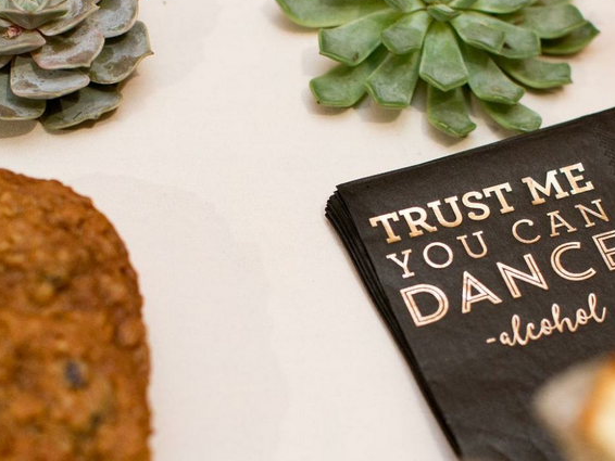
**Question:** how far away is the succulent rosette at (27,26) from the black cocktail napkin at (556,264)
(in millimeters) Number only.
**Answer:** 193

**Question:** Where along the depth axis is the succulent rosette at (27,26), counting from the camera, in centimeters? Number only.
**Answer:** 50.5

